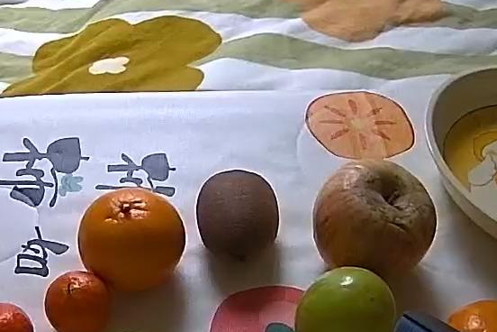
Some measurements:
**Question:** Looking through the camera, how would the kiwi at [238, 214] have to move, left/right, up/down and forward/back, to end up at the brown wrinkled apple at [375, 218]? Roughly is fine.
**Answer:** 7 centimeters to the right / 0 centimeters down / 4 centimeters back.

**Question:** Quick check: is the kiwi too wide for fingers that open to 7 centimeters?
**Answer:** Nope.

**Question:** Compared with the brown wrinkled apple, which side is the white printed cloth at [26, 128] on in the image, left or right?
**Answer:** Left.

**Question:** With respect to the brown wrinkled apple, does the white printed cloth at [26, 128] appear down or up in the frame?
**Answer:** Up.

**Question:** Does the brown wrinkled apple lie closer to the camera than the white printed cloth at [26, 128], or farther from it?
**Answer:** Closer.

